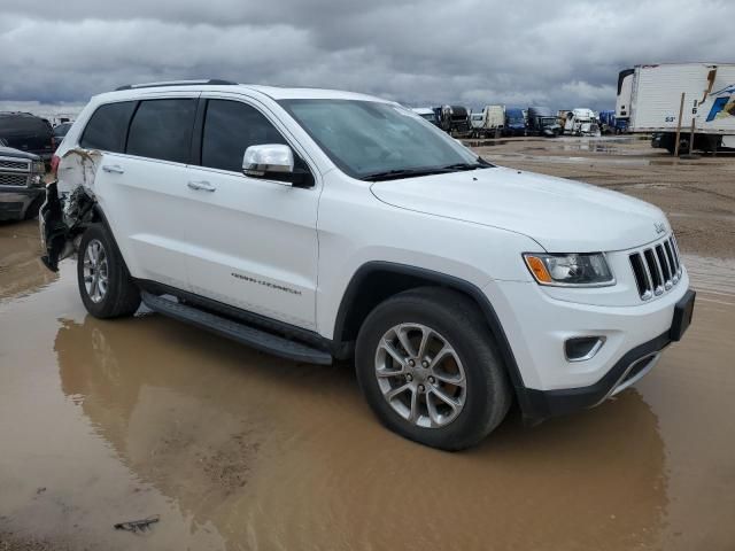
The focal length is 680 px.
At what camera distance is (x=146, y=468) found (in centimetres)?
337

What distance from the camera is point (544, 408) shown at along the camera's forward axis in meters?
3.11

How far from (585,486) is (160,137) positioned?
3638 millimetres

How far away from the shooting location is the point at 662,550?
9.01 ft

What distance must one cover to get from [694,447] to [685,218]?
297 inches

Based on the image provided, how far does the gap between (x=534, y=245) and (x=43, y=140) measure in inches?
684

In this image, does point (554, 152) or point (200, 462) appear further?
point (554, 152)

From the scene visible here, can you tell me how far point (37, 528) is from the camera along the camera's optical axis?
113 inches

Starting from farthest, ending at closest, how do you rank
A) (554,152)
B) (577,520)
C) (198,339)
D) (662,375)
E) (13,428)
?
(554,152)
(198,339)
(662,375)
(13,428)
(577,520)

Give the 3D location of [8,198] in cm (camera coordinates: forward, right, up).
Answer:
(1048, -554, 120)

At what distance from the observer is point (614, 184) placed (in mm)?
14820

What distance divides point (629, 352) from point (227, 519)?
6.40 feet

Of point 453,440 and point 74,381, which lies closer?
point 453,440

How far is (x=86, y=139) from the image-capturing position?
5617mm

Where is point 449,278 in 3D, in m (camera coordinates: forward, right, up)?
(3.22, 0.39, -0.01)

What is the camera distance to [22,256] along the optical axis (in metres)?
8.66

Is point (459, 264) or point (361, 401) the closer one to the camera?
point (459, 264)

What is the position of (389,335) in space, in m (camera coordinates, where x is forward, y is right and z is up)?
(3.51, 0.12, -0.31)

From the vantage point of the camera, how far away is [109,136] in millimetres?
5410

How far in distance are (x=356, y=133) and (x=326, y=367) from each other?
1.62m

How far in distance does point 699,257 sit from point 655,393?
13.7 ft

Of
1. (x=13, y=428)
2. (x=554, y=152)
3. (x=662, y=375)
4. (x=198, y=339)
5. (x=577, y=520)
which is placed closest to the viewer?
(x=577, y=520)

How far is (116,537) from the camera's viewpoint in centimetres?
282
